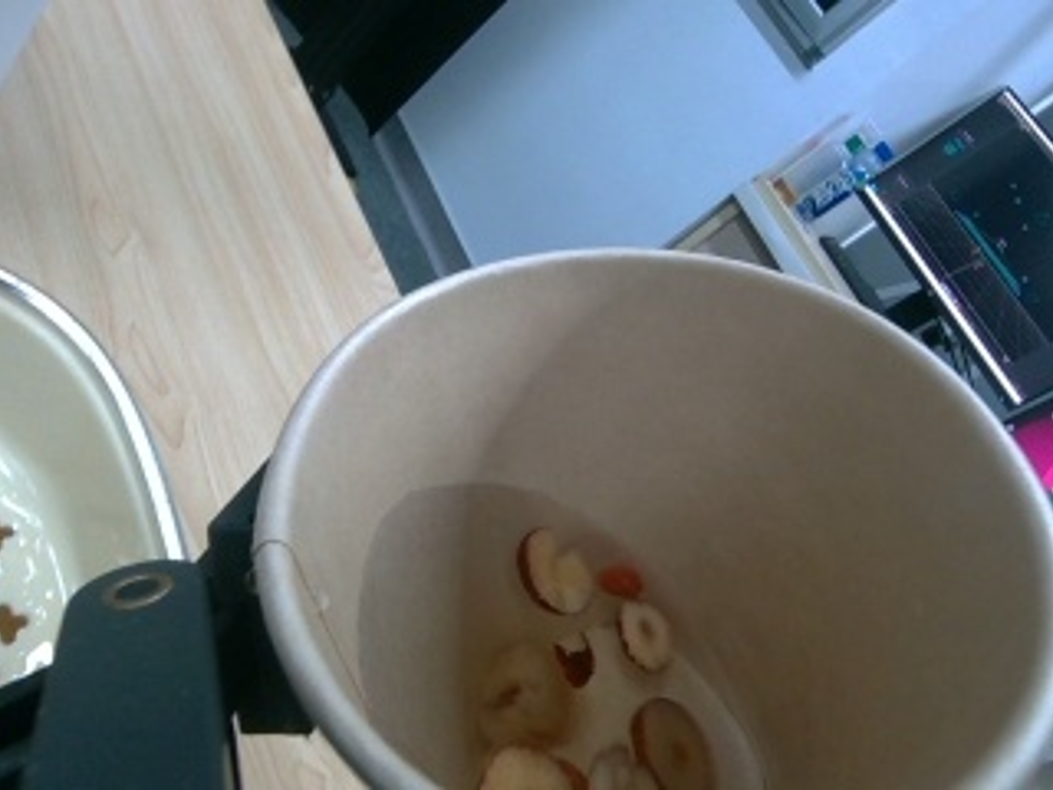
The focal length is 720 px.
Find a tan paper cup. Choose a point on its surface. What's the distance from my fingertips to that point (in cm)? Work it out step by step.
Where the fingertips would meet: pixel (610, 436), depth ≈ 11.2 cm
Tan paper cup: pixel (649, 403), depth ≈ 11.3 cm
Forward = object depth - fingertip depth = 11.3 - 11.2 = 0.1 cm
Right of the fingertips ≈ 0.6 cm
Down from the fingertips ≈ -0.5 cm
Straight-line distance = sqrt(forward^2 + right^2 + down^2) = sqrt(0.1^2 + 0.6^2 + (-0.5)^2) = 0.8 cm
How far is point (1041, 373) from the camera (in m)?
1.505
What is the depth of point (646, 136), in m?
1.499
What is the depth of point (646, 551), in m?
0.128
